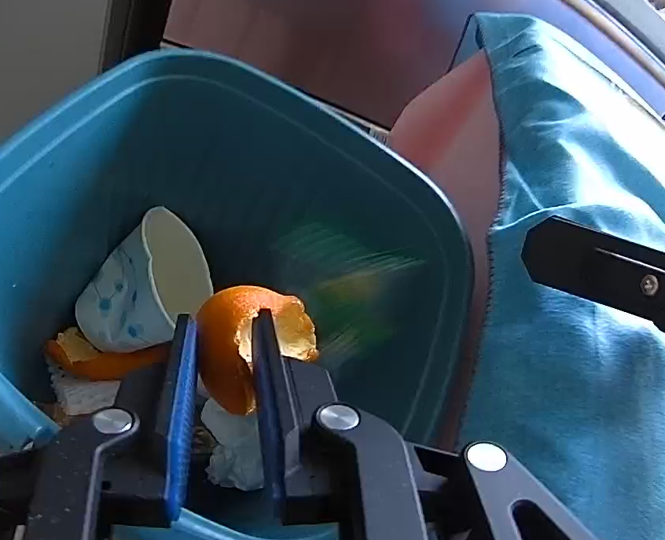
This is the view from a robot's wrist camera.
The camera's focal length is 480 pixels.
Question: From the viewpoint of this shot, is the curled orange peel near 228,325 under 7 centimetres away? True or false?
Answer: False

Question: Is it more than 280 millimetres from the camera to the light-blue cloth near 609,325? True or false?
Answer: False

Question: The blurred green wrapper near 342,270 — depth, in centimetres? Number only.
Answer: 27.4

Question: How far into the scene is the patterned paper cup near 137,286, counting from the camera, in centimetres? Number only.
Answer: 24.9

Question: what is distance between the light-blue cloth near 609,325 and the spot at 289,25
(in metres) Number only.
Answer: 0.525

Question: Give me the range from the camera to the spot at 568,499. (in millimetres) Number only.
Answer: 110

